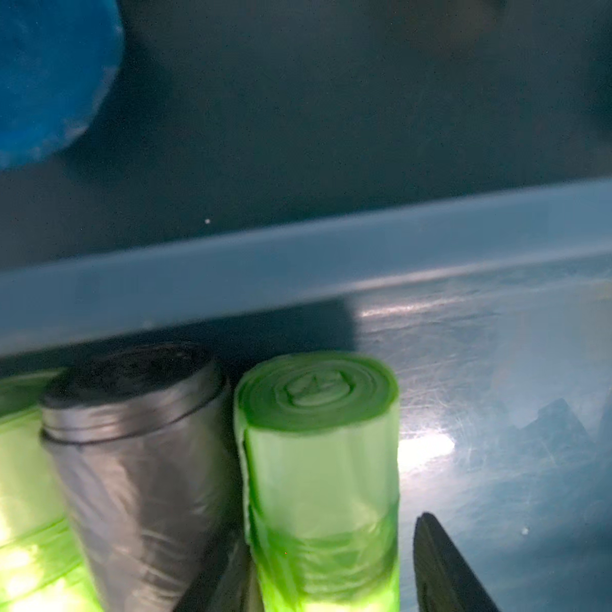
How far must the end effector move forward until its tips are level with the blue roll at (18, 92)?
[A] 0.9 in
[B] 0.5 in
A
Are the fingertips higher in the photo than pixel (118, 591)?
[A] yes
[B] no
A
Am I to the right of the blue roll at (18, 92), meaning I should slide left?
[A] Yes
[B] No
A
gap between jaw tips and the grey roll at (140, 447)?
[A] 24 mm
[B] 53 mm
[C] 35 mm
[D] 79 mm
B
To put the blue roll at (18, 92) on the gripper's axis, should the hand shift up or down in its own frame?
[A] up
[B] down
A
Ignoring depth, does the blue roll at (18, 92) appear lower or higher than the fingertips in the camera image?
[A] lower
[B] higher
B
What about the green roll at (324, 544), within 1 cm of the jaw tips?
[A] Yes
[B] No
B
